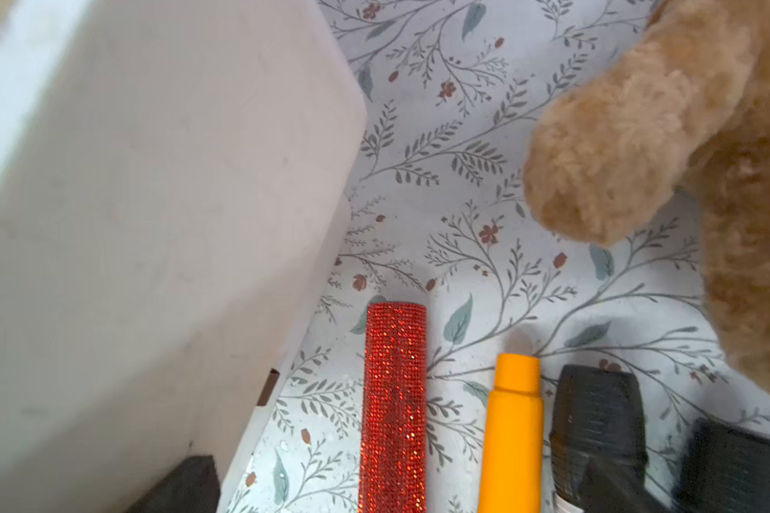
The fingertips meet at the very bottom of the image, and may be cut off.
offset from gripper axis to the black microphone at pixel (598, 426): right 95 millimetres / down 60 millimetres
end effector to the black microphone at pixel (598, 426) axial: 71 millimetres
